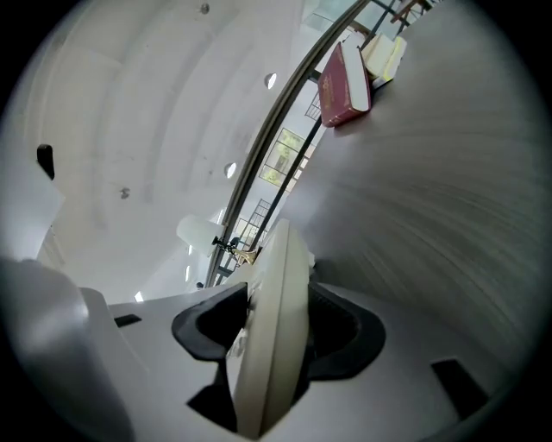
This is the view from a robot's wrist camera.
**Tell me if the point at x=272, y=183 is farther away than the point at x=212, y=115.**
Yes

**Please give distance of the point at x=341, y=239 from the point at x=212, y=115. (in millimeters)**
4966 mm

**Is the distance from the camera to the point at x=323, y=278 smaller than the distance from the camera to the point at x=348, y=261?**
No

